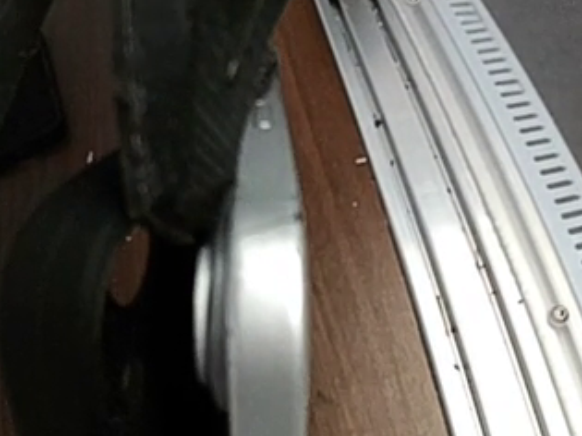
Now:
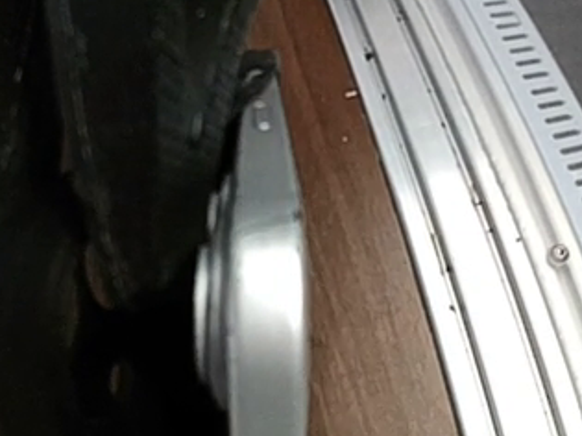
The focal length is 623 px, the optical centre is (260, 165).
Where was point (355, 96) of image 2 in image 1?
[365, 163]
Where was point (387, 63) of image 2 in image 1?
[395, 130]
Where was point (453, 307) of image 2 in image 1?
[457, 366]
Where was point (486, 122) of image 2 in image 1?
[490, 189]
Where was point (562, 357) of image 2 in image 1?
[561, 413]
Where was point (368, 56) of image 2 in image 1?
[377, 123]
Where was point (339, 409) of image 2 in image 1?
out of view
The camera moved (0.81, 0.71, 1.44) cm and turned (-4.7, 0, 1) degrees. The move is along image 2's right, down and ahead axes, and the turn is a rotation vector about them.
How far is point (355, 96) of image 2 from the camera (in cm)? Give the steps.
Match in image 1: (365, 163)
Lens distortion: small
Without the rotation = (365, 163) rotated by (4.7, 0, -1) degrees = (365, 110)
Disparity in y = 110 - 96 = 14 px
Pixels from centre = 110 - 165 = -55 px
Depth = (focal length × move down - pixels from centre × move ahead) / disparity = (623 × 0.71 - (-55) × 1.44) / 14 = (442.33 - (-79.2)) / 14 = 521.53 / 14 = 37.3 cm
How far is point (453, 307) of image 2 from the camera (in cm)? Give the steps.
Match in image 1: (457, 366)
Lens distortion: too large to triangulate
Depth ≈ 29.4 cm
